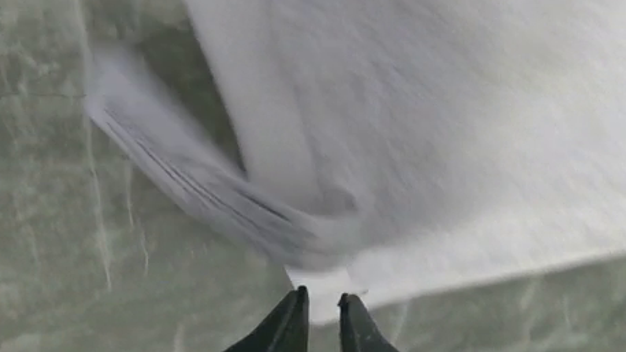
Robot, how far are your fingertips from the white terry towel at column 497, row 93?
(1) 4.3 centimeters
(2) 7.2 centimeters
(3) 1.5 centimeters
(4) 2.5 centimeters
(2)
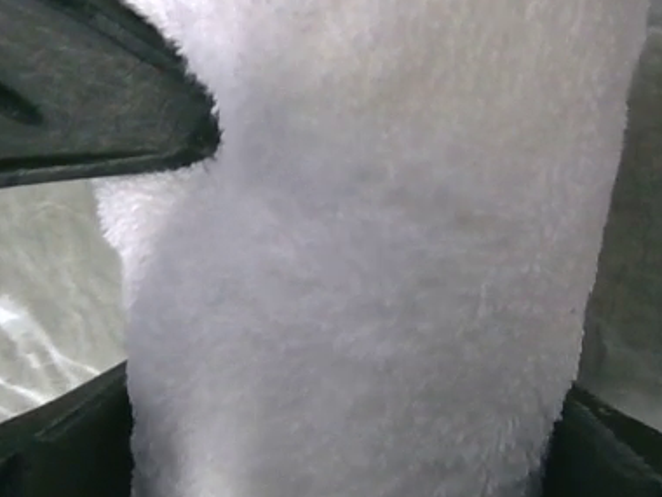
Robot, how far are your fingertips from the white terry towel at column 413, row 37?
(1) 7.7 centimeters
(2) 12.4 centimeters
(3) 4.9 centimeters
(1)
